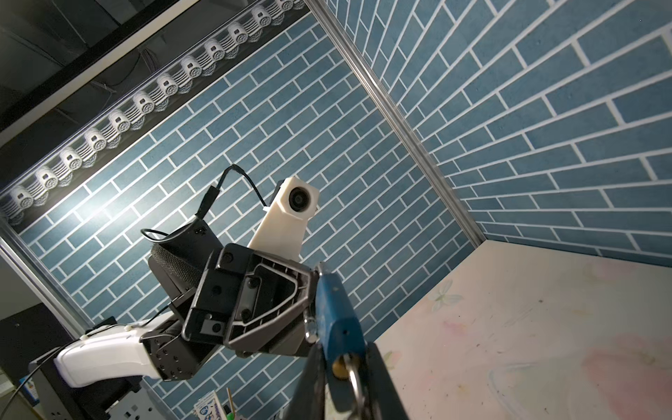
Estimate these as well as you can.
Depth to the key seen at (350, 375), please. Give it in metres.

approximately 0.075 metres

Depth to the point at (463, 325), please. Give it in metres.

approximately 0.508 metres

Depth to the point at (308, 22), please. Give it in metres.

approximately 0.693 metres

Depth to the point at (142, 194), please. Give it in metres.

approximately 0.653 metres

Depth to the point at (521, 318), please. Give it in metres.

approximately 0.433 metres

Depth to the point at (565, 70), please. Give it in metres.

approximately 0.311 metres

